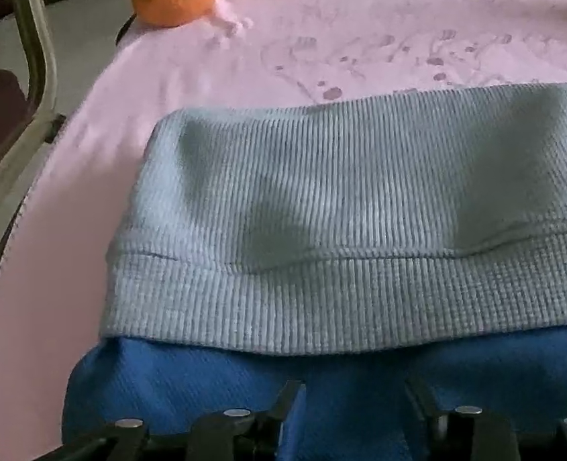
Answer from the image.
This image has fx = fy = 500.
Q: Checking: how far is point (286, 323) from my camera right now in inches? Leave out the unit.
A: 7.4
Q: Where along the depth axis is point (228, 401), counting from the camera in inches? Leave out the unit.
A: 6.8
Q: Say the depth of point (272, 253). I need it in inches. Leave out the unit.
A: 8.3
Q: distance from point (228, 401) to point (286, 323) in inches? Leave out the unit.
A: 1.5
